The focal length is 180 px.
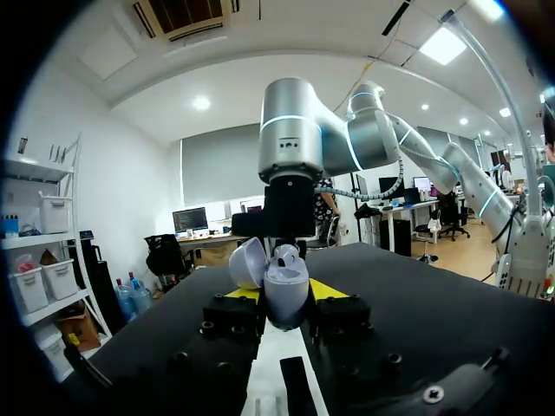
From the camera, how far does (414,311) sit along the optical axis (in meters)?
0.192

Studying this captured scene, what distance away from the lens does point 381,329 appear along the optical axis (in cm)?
18.2

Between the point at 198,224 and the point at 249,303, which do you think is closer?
the point at 249,303

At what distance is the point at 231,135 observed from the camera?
2.824 metres

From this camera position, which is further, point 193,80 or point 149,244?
point 149,244

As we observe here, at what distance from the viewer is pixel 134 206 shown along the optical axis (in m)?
1.810

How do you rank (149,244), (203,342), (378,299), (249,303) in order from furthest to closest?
(149,244) → (378,299) → (249,303) → (203,342)

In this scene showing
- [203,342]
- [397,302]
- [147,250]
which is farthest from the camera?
[147,250]

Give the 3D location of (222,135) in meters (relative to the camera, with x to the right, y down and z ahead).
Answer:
(-1.090, -1.302, 2.812)

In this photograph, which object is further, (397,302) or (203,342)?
(397,302)

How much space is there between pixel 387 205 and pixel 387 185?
0.332m

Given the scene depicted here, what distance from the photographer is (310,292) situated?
10.4 centimetres

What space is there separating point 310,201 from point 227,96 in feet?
7.661

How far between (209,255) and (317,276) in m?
1.326

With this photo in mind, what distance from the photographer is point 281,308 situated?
0.092 m

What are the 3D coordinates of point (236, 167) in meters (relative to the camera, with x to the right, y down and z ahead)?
(-0.804, -0.708, 2.826)

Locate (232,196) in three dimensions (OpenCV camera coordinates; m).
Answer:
(-0.844, -0.241, 2.816)

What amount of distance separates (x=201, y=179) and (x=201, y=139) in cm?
73.3

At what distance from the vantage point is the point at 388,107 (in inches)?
94.53

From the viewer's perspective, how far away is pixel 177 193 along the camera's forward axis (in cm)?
274.3

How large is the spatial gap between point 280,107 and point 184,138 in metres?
3.259

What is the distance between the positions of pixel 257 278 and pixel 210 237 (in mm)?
2250

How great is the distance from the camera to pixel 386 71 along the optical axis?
149.1cm
